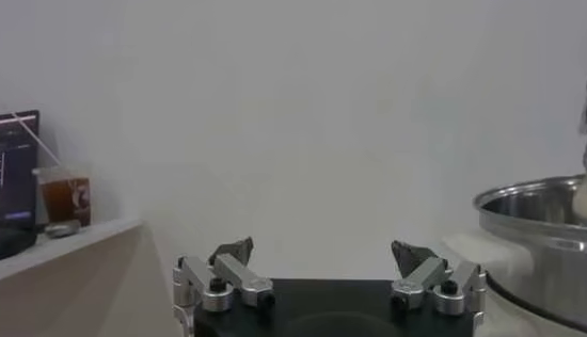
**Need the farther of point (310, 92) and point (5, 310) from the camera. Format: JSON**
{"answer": "point (5, 310)"}

